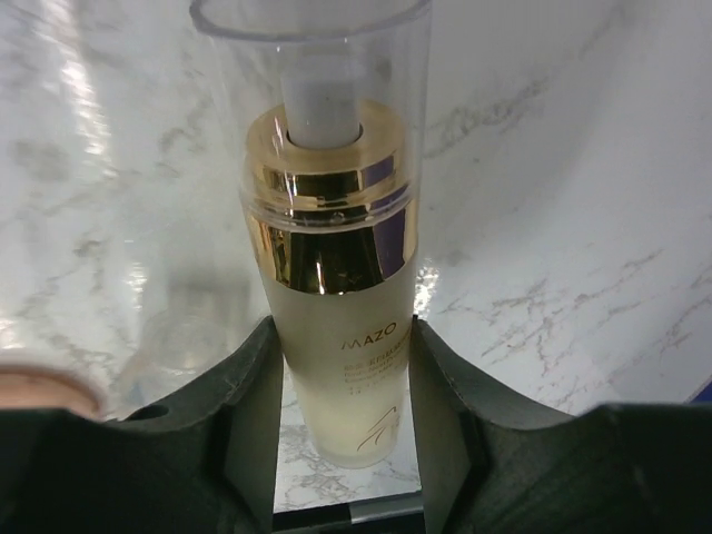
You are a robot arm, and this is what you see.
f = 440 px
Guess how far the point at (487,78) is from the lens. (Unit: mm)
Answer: 124 millimeters
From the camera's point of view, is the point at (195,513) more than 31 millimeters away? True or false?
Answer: true
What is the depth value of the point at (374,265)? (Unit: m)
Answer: 0.105 meters
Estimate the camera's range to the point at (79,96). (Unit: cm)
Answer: 10.6 centimeters
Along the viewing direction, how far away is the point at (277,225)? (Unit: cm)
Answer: 9.8 centimeters
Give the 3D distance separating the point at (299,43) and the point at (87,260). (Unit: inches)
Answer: 3.8 inches
